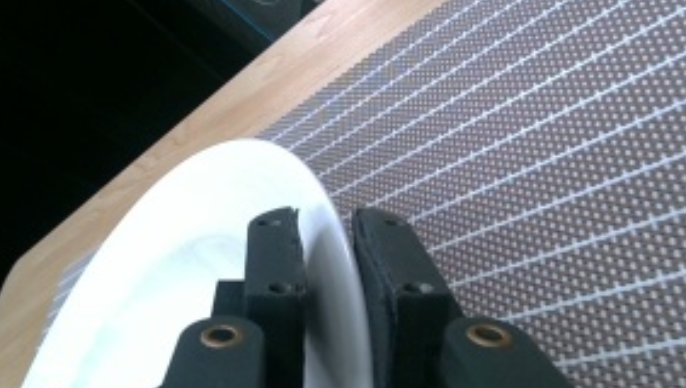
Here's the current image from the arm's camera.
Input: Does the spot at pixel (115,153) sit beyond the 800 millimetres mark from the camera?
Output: Yes.
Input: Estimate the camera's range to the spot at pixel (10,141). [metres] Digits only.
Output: 1.199
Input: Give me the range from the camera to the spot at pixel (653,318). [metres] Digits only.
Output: 0.107
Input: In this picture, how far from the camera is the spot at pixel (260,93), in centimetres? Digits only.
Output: 28.2
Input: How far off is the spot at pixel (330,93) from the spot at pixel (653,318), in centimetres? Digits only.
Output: 15.4
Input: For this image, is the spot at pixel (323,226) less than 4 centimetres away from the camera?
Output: No.
